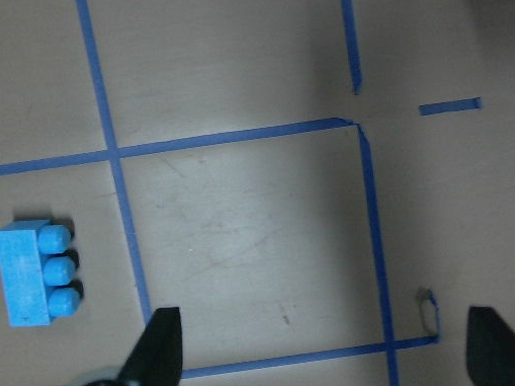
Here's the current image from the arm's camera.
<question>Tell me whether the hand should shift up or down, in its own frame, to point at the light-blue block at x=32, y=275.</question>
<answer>Down</answer>
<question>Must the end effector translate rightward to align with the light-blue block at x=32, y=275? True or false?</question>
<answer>False</answer>
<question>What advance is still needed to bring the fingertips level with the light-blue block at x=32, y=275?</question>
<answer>0.26 meters</answer>
